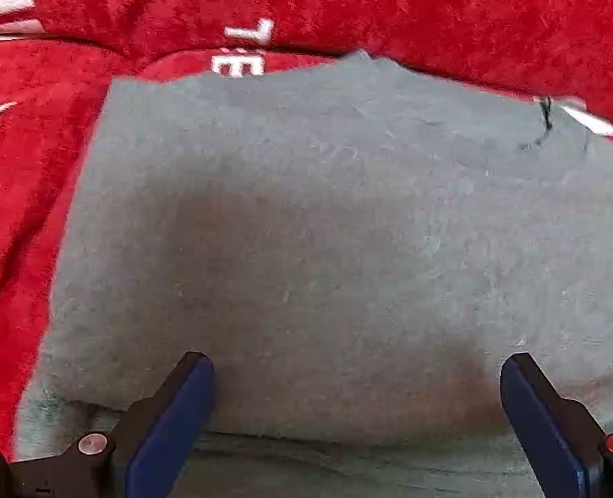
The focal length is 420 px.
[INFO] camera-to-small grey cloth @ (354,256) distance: 16 centimetres.
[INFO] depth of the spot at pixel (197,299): 14 centimetres.
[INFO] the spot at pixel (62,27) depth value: 25 centimetres.
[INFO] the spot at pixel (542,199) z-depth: 19 centimetres.
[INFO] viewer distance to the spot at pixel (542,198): 19 centimetres.
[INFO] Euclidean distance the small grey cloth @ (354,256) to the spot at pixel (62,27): 28 centimetres.
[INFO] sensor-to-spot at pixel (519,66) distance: 24 centimetres.
